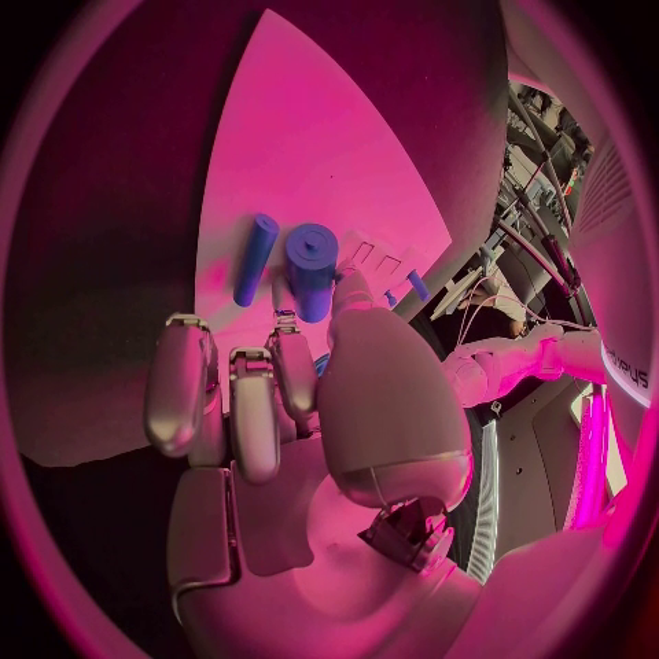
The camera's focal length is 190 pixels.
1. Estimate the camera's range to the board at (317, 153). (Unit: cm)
8.1
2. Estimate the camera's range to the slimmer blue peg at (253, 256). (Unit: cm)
9.1
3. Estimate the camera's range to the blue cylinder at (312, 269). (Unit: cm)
10.8
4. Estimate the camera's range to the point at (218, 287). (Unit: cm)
11.0
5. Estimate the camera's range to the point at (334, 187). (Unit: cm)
10.3
